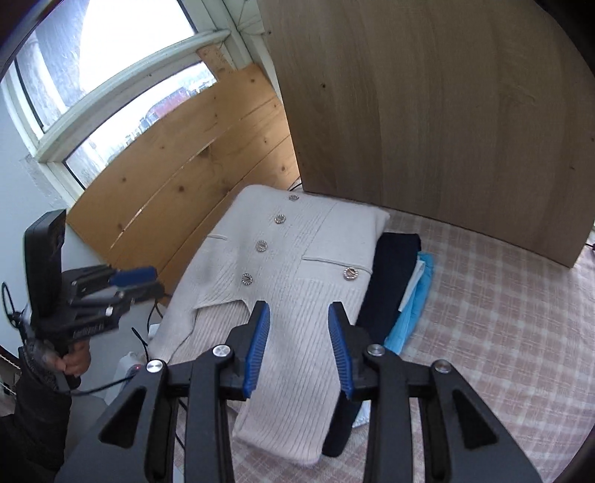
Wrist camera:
the tall brown wooden panel at x=446, y=112 camera range (metres): 0.187
the dark navy garment at x=391, y=275 depth (metres): 0.205
pixel x=293, y=340 z-depth (metres): 0.171
excess range of pixel x=160, y=139 relative to pixel x=283, y=339 (metres): 0.108
camera depth of pixel x=481, y=281 (metres): 0.216
distance from camera to pixel x=339, y=388 (metres): 0.148
distance the tall brown wooden panel at x=446, y=112 to the dark navy garment at x=391, y=275 (metres): 0.202
d(pixel x=203, y=154, pixel x=372, y=108) (metres): 0.269
